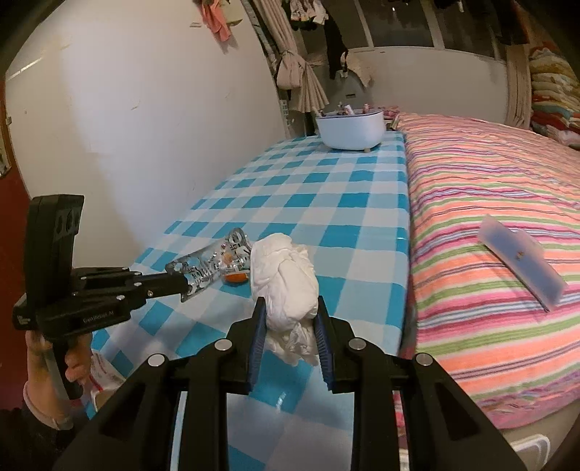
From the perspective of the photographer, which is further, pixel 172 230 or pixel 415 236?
pixel 172 230

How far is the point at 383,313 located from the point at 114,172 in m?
0.792

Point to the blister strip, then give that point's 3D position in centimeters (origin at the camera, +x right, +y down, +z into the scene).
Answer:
(213, 265), at (-6.3, 1.6, 17.7)

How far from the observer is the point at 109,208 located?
528 millimetres

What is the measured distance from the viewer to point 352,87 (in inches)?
58.60

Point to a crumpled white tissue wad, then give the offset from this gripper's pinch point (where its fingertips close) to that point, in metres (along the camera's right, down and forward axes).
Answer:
[284,282], offset (-0.004, -0.018, -0.018)

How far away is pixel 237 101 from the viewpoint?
3.275 ft

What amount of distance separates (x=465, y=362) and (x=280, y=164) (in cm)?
67.9

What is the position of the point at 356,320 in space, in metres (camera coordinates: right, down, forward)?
(0.068, 0.076, 0.212)

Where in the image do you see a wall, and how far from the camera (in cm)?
[145,108], 56.7 cm

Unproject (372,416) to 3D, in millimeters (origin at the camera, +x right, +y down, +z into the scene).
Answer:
(22, 45, 44)

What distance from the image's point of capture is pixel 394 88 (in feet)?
5.695

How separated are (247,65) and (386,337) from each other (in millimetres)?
1482

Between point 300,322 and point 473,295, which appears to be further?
point 473,295

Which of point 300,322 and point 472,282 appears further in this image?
point 472,282

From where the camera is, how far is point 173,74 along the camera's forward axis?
61.9 cm

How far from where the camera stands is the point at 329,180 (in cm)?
49.0

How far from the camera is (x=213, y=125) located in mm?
883

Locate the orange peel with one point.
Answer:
(235, 278)

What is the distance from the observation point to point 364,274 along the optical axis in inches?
10.17

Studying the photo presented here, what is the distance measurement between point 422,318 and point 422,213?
219 mm
